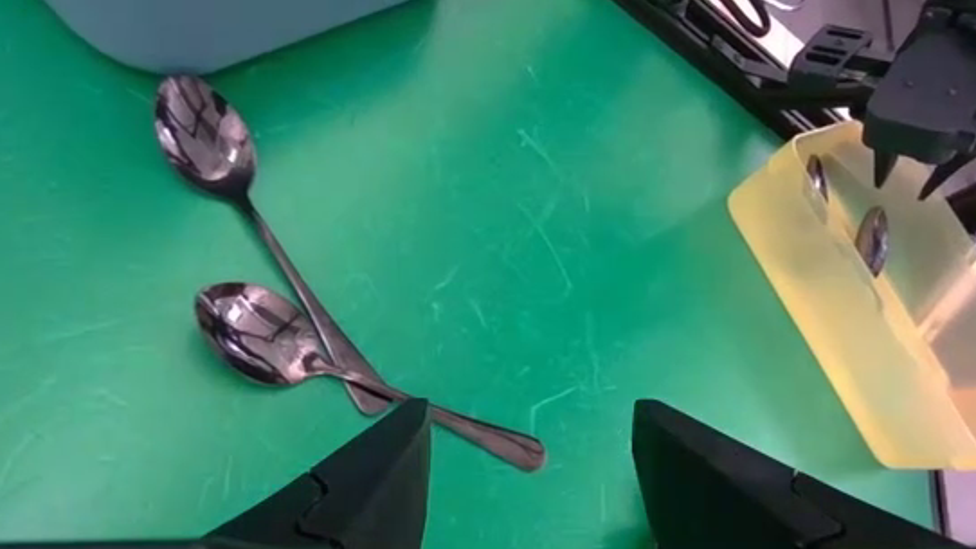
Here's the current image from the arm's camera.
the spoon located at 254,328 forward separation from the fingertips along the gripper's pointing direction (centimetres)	11.8
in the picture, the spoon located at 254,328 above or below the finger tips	above
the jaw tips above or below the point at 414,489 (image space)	above
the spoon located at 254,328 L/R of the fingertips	left
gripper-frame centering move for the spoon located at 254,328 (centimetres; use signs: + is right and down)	-9.9, 2.4
